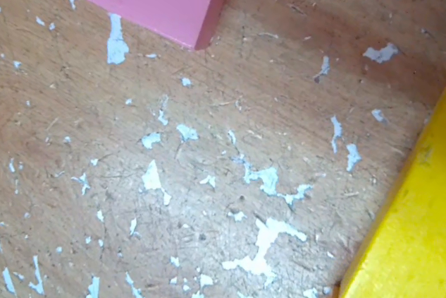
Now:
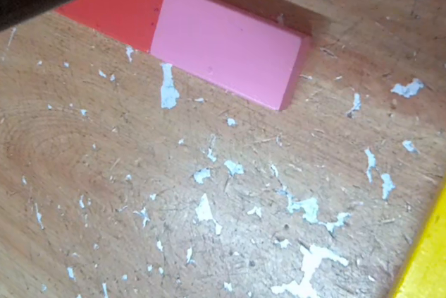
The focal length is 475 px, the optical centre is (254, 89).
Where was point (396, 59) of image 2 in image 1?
[370, 21]
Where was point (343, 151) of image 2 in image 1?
[308, 118]
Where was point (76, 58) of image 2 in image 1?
[9, 2]
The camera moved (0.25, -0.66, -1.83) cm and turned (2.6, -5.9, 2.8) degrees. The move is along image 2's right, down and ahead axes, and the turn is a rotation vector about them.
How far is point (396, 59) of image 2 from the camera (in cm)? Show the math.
In image 1: (370, 21)
Lens distortion: small, but non-square pixels can throw off triangulation
Depth ≈ 17.9 cm
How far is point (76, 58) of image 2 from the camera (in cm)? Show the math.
In image 1: (9, 2)
Lens distortion: small, but non-square pixels can throw off triangulation
Depth ≈ 22.9 cm
